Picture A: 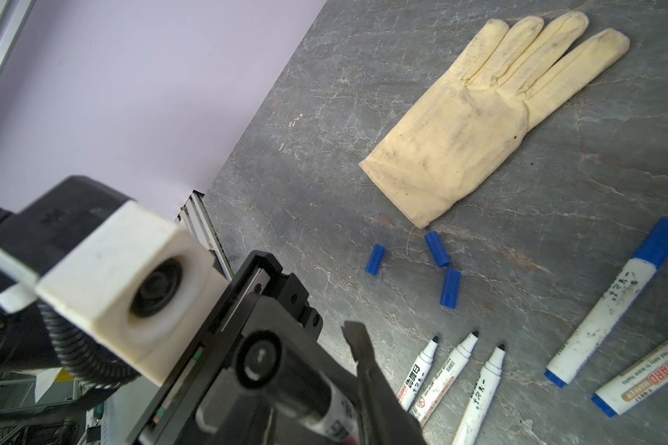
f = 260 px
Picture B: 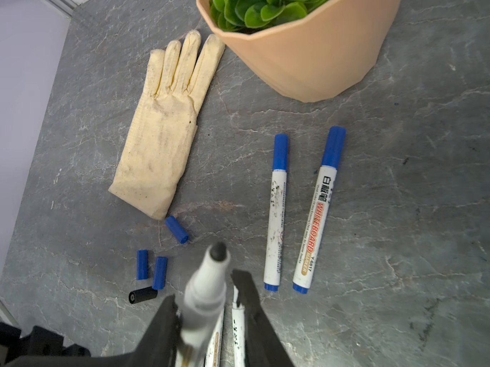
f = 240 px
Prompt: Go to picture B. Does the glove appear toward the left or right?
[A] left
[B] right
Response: [A]

